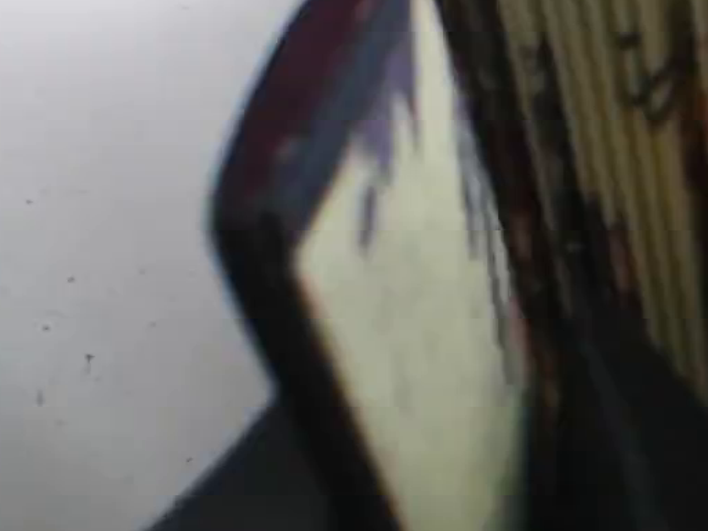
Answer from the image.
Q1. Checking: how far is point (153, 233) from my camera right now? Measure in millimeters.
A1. 273 mm

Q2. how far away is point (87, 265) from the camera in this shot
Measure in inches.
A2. 9.9 in

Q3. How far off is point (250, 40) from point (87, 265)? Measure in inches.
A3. 4.3 in

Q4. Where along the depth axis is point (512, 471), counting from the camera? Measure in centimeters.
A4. 9.5 cm

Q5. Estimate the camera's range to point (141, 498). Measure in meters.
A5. 0.246 m

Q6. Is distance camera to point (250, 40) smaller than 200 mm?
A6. No

